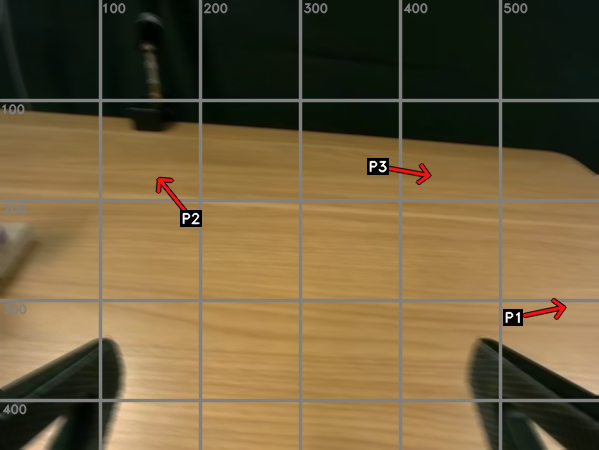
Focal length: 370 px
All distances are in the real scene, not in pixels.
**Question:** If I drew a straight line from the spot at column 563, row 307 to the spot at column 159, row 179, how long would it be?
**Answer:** 445mm

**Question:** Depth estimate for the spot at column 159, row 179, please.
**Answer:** 447mm

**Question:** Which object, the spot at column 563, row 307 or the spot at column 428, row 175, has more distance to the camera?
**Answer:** the spot at column 428, row 175

